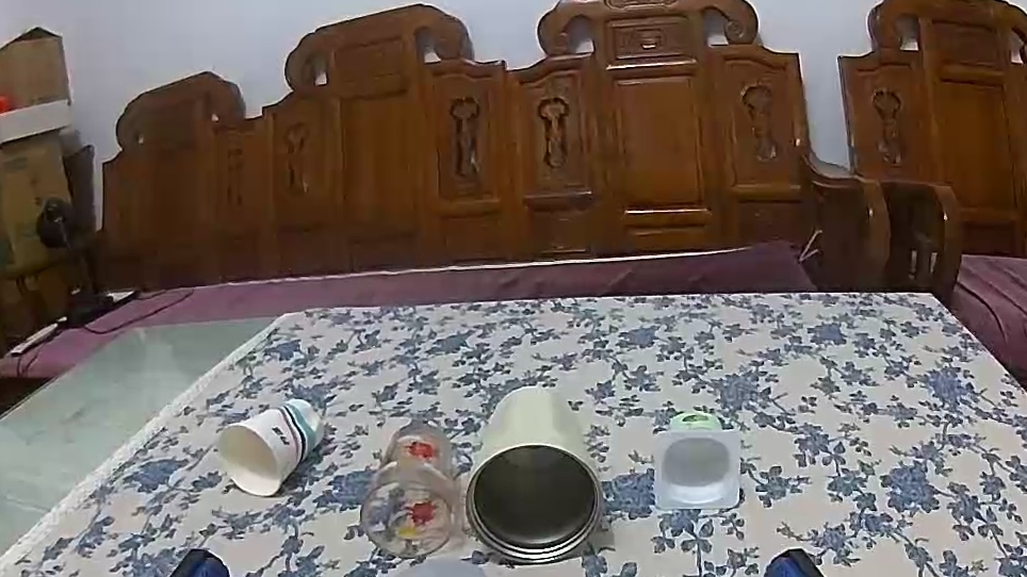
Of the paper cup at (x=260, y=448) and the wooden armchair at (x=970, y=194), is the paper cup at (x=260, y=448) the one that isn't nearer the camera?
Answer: no
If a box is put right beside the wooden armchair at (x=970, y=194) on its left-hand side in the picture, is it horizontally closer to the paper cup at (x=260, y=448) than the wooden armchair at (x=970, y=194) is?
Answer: yes
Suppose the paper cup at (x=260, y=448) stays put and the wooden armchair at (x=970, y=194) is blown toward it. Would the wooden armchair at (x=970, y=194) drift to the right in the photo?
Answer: no
